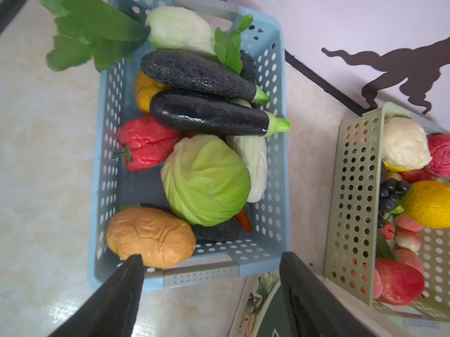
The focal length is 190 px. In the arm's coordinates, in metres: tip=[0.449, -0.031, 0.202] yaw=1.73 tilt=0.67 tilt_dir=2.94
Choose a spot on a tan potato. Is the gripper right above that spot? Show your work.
Tan potato: pixel (149, 236)
Spot straight below the gripper: (180, 228)
Error right in the image: about -0.027 m
Error up in the image: about -0.006 m
Image right, in the arm's axes = (cos(yaw), sin(yaw)) = (cos(1.73), sin(1.73)) = (-0.159, 0.987)
Image up, in the arm's axes = (-sin(yaw), cos(yaw)) = (-0.987, -0.159)
Move = error right * image right + error up * image up = -0.027 * (-0.159, 0.987) + (-0.006) * (-0.987, -0.159) = (0.010, -0.026) m
Target = tip + move = (0.449, -0.031) + (0.010, -0.026) = (0.459, -0.057) m
Length of the move = sqrt(0.010^2 + (-0.026)^2) = 0.028 m
Lined up (within 0.02 m)? 0.028 >= 0.02, so no
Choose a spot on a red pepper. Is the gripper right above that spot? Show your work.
Red pepper: pixel (145, 143)
Spot straight below the gripper: (180, 228)
Error right in the image: about -0.036 m
Error up in the image: about 0.081 m
Image right, in the arm's axes = (cos(yaw), sin(yaw)) = (cos(1.73), sin(1.73)) = (-0.159, 0.987)
Image up, in the arm's axes = (-sin(yaw), cos(yaw)) = (-0.987, -0.159)
Move = error right * image right + error up * image up = -0.036 * (-0.159, 0.987) + 0.081 * (-0.987, -0.159) = (-0.074, -0.048) m
Target = tip + move = (0.449, -0.031) + (-0.074, -0.048) = (0.375, -0.079) m
Length of the move = sqrt((-0.074)^2 + (-0.048)^2) = 0.088 m
Lined up (within 0.02 m)? 0.088 >= 0.02, so no
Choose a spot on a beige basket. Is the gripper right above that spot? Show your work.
Beige basket: pixel (351, 199)
Spot straight below the gripper: (180, 228)
Error right in the image: about 0.284 m
Error up in the image: about 0.017 m
Image right, in the arm's axes = (cos(yaw), sin(yaw)) = (cos(1.73), sin(1.73)) = (-0.159, 0.987)
Image up, in the arm's axes = (-sin(yaw), cos(yaw)) = (-0.987, -0.159)
Move = error right * image right + error up * image up = 0.284 * (-0.159, 0.987) + 0.017 * (-0.987, -0.159) = (-0.062, 0.278) m
Target = tip + move = (0.449, -0.031) + (-0.062, 0.278) = (0.387, 0.247) m
Length of the move = sqrt((-0.062)^2 + 0.278^2) = 0.285 m
Lined up (within 0.02 m)? 0.285 >= 0.02, so no
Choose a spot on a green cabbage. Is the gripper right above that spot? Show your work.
Green cabbage: pixel (206, 179)
Spot straight below the gripper: (180, 228)
Error right in the image: about 0.021 m
Error up in the image: about 0.042 m
Image right, in the arm's axes = (cos(yaw), sin(yaw)) = (cos(1.73), sin(1.73)) = (-0.159, 0.987)
Image up, in the arm's axes = (-sin(yaw), cos(yaw)) = (-0.987, -0.159)
Move = error right * image right + error up * image up = 0.021 * (-0.159, 0.987) + 0.042 * (-0.987, -0.159) = (-0.045, 0.014) m
Target = tip + move = (0.449, -0.031) + (-0.045, 0.014) = (0.404, -0.017) m
Length of the move = sqrt((-0.045)^2 + 0.014^2) = 0.047 m
Lined up (within 0.02 m)? 0.047 >= 0.02, so no
